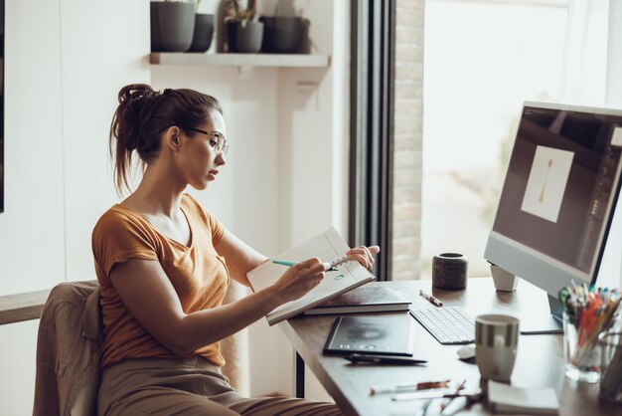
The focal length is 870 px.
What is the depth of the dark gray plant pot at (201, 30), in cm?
289.6
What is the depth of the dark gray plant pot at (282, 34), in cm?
299.8
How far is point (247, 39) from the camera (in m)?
2.94
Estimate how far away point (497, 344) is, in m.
1.42
